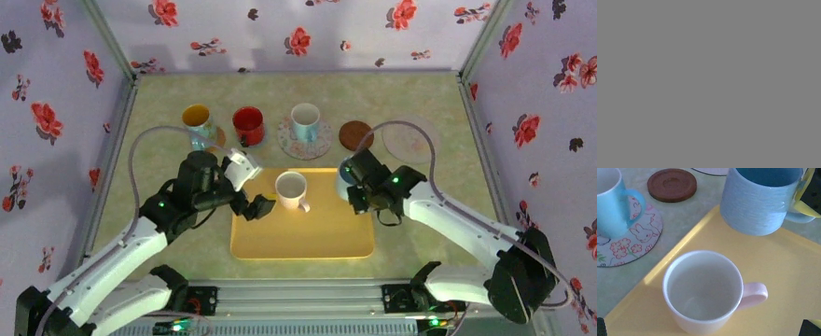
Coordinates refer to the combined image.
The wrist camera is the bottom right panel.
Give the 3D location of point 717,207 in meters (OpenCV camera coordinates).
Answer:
(0.018, -0.090, 0.404)

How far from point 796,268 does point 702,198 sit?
234 mm

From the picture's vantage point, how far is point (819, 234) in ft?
1.286

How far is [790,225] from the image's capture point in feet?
1.316

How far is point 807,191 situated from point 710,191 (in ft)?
0.822

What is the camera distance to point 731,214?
0.922 feet

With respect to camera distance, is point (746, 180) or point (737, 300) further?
point (746, 180)

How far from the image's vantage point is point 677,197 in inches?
16.26

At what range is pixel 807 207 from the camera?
24.9 centimetres

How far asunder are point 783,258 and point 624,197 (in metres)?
0.280

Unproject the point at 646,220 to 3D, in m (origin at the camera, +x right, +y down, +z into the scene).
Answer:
(-0.121, -0.062, 0.383)

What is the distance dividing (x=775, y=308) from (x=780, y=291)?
2.9cm

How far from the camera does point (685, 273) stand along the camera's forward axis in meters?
0.239

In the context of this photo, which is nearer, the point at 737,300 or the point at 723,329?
the point at 737,300

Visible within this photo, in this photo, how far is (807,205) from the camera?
245 millimetres

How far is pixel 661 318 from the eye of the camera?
0.276 m

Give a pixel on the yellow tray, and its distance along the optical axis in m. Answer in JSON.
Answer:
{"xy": [811, 279], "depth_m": 0.329}

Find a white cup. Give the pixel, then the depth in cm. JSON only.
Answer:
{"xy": [702, 292], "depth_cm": 28.7}

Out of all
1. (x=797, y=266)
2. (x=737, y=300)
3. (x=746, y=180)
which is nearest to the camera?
(x=737, y=300)

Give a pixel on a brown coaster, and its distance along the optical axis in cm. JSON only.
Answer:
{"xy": [672, 185], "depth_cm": 43.9}

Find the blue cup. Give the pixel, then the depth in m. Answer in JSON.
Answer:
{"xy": [760, 190], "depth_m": 0.235}
